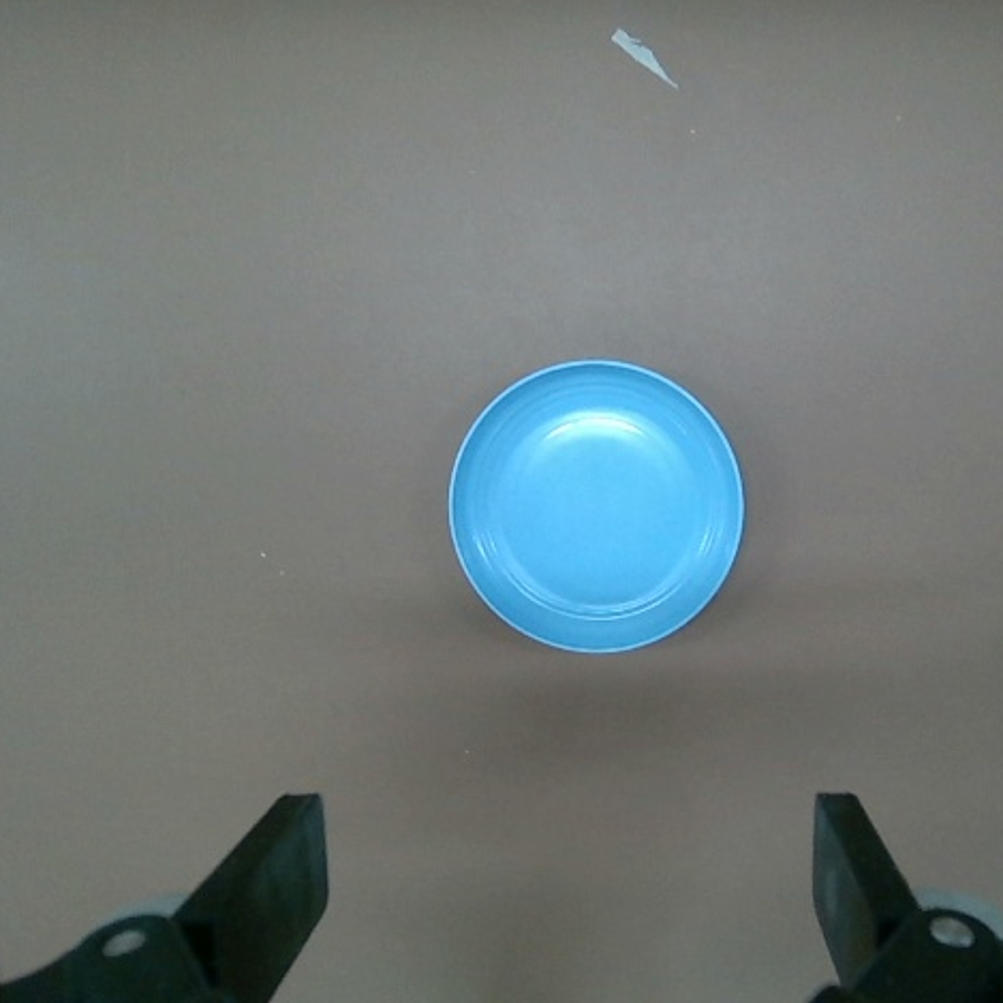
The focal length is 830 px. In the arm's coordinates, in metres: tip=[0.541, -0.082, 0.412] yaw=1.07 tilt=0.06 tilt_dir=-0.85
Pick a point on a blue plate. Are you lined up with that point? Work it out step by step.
Blue plate: pixel (597, 480)
Going straight down, the gripper lands at: (621, 504)
Offset right in the image ≈ -0.016 m
Offset up in the image ≈ 0.017 m
Image right, in the arm's axes = (cos(yaw), sin(yaw)) = (cos(1.07), sin(1.07)) = (0.480, 0.877)
Image up, in the arm's axes = (-sin(yaw), cos(yaw)) = (-0.877, 0.480)
Move = offset right · image right + offset up · image up = -0.016 · (0.480, 0.877) + 0.017 · (-0.877, 0.480) = (-0.023, -0.006) m
Goal = tip + move = (0.541, -0.082) + (-0.023, -0.006) = (0.518, -0.088) m
Length of the move = √((-0.023)² + (-0.006)²) = 0.024 m
Lined up (within 0.02 m)? 0.024 ≥ 0.02, so no
